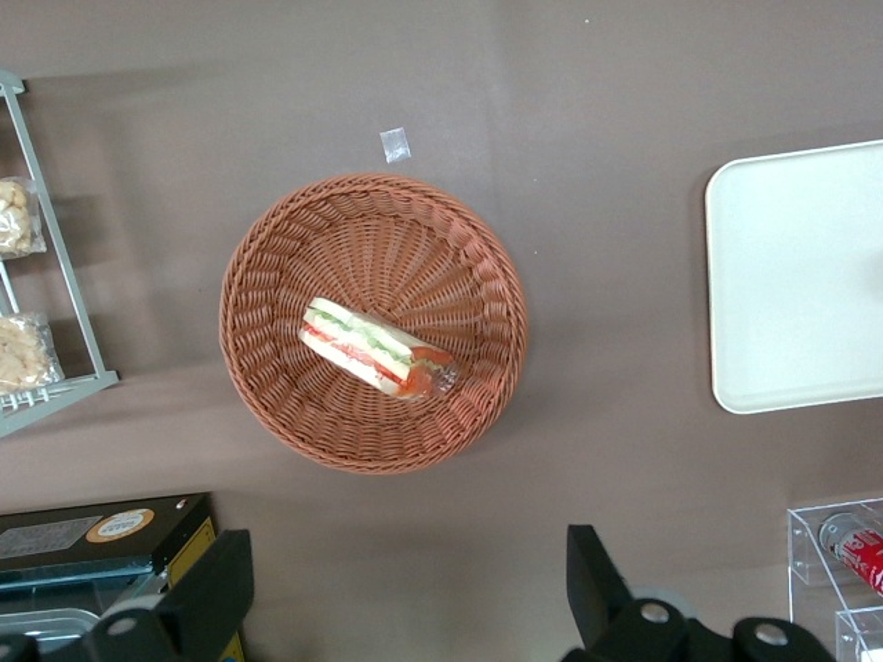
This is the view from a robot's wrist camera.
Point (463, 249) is 0.024 meters above the table.
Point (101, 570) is 0.132 meters above the table.
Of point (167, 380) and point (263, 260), point (167, 380) is lower.
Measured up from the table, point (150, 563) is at 0.130 meters.
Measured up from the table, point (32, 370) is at 0.111 meters.
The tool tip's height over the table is 0.408 meters.
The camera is 0.558 meters above the table.
